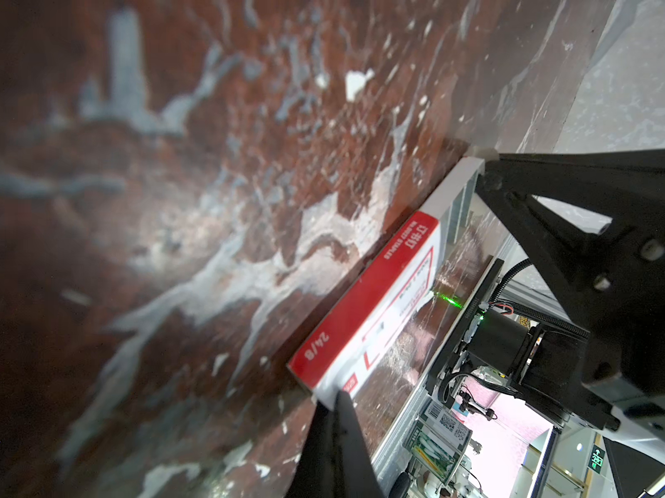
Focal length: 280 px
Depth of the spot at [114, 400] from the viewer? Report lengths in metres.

0.045 metres

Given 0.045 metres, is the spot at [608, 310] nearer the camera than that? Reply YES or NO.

NO

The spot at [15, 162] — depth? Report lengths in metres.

0.027 metres

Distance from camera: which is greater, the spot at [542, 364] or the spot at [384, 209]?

the spot at [542, 364]

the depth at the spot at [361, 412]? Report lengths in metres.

0.163 metres

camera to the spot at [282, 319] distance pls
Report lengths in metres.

0.070 metres

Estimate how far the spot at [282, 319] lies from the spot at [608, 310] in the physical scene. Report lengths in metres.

0.129 metres

